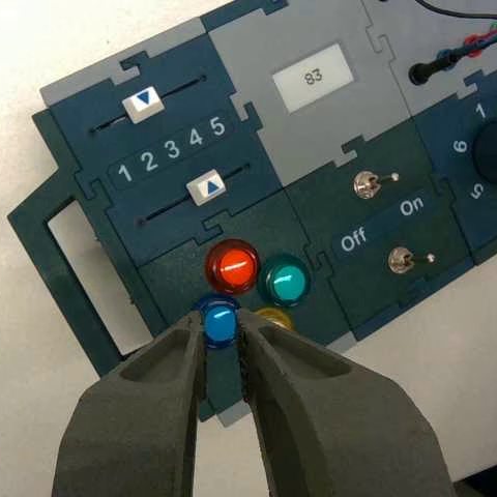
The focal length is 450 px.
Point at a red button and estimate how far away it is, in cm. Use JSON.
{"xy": [232, 258], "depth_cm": 25.7}
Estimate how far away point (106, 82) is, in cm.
24.6
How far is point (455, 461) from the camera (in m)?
0.391
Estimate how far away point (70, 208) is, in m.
0.332
